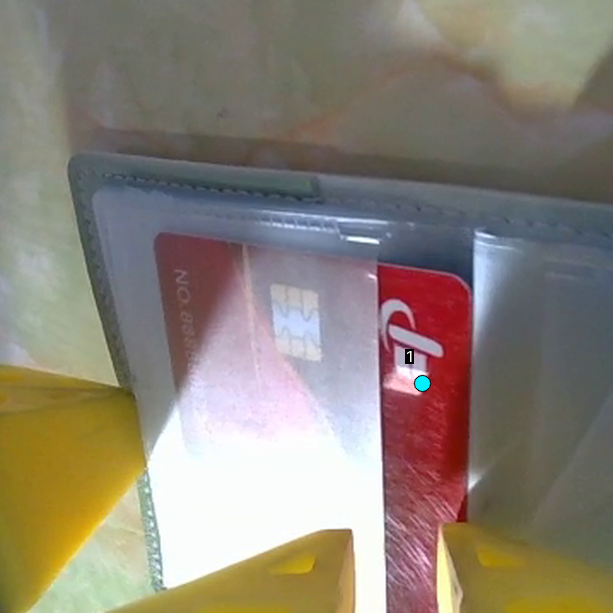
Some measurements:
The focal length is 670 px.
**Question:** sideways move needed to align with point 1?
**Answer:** 0.4 cm right

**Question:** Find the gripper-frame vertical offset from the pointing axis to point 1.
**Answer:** 2.3 cm up

